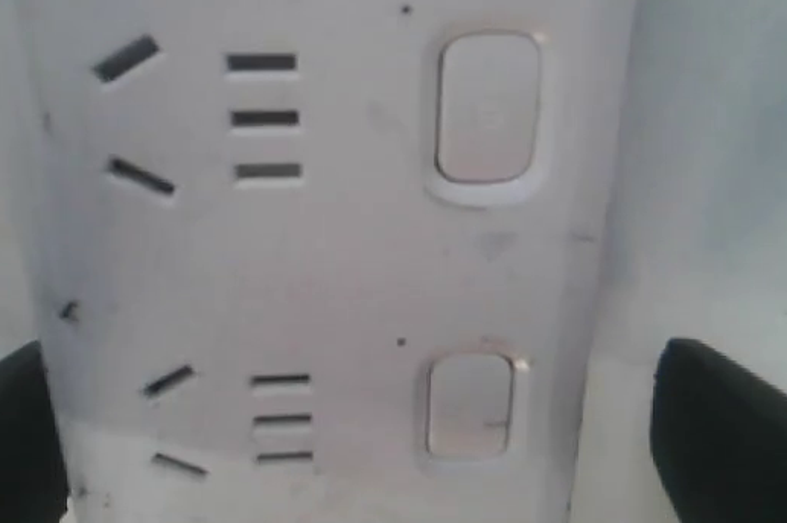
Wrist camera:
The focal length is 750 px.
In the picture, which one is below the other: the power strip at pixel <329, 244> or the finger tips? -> The finger tips appear below the power strip at pixel <329, 244> in the picture.
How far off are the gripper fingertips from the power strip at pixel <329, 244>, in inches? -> I estimate 1.7 in.
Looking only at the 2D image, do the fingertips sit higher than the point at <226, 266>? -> No.
